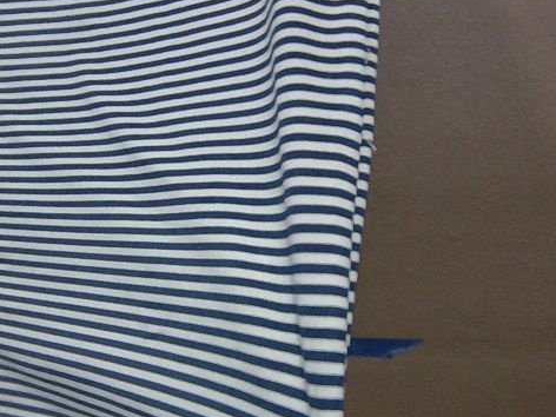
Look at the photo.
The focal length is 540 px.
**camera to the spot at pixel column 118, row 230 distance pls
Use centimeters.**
Around 23.3cm.

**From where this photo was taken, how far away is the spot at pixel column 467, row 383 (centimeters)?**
Estimated at 26.8cm.

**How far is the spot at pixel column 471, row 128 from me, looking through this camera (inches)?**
It's 10.3in away.

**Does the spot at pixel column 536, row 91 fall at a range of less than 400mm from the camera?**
yes

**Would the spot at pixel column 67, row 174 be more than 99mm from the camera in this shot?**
yes

